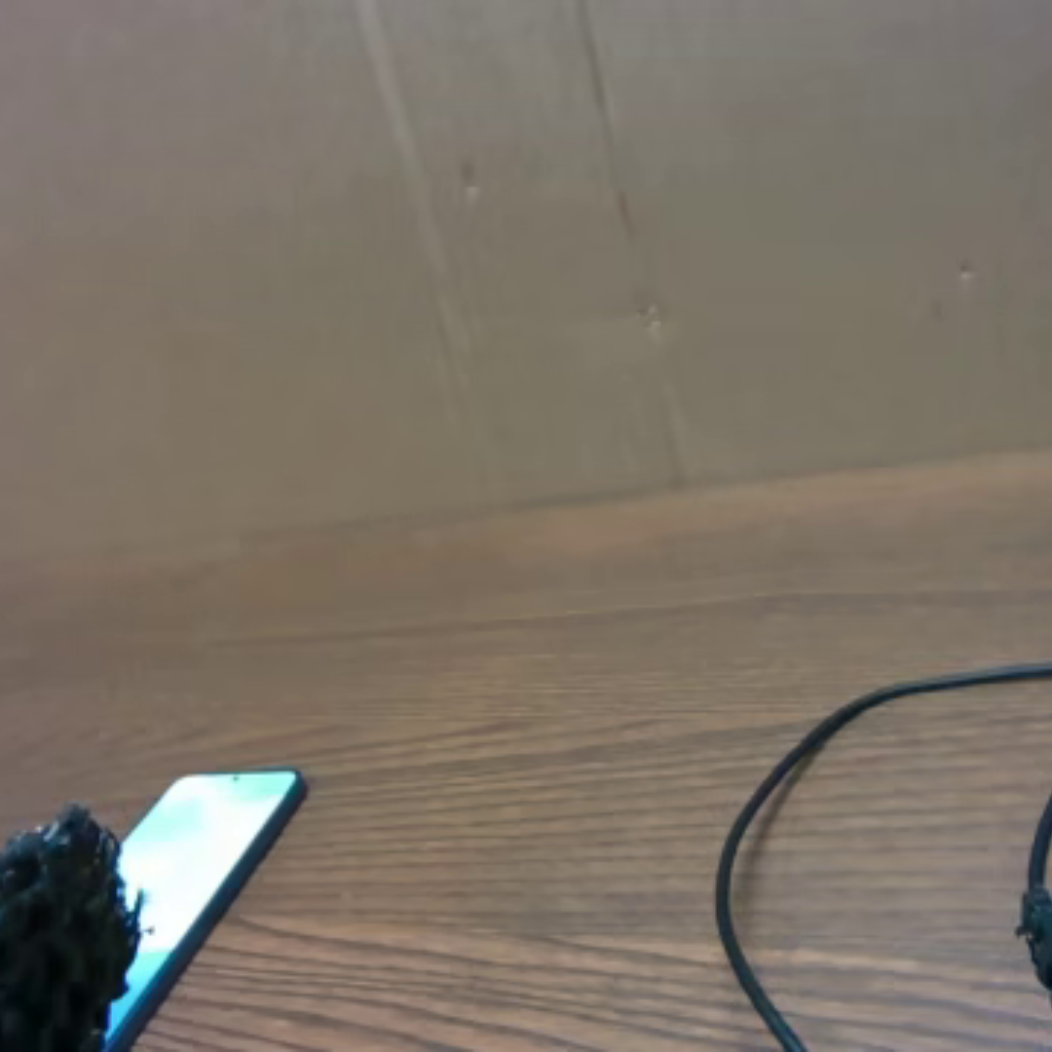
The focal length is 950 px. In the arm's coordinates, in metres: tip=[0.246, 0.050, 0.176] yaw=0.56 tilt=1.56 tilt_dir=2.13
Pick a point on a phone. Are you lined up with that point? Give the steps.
Phone: at (194, 848)
Going straight down, the gripper lands: below the picture
Error right in the picture ≈ -0.229 m
Error up in the picture ≈ 0.238 m
Picture right, in the arm's axes = (cos(yaw), sin(yaw)) = (cos(0.56), sin(0.56)) = (0.847, 0.531)
Picture up, in the arm's axes = (-sin(yaw), cos(yaw)) = (-0.531, 0.847)
Move = error right × picture right + error up × picture up = -0.229 × (0.847, 0.531) + 0.238 × (-0.531, 0.847) = (-0.320, 0.080) m
Goal = tip + move = (0.246, 0.050) + (-0.320, 0.080) = (-0.074, 0.130) m
Length of the move = √((-0.320)² + 0.080²) = 0.330 m
Lined up (within 0.02 m)? 0.330 ≥ 0.02, so no
